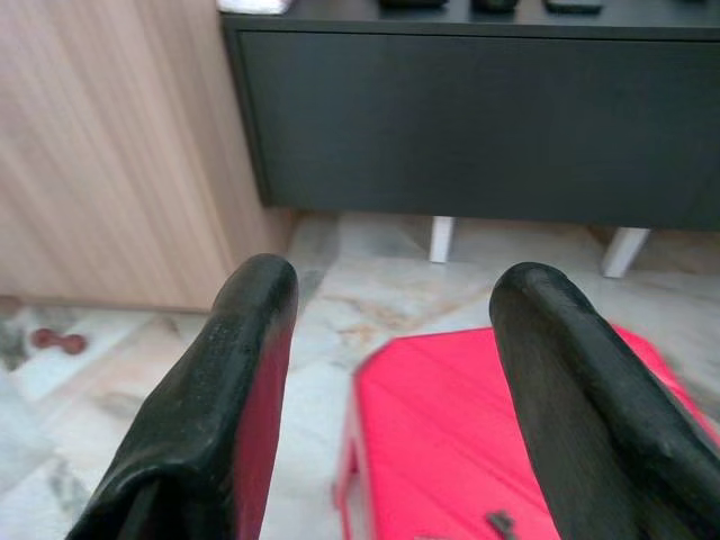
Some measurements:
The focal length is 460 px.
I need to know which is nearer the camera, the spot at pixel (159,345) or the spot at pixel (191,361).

the spot at pixel (191,361)

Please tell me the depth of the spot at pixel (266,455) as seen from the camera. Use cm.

7.4 cm

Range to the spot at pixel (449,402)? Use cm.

36.0 cm

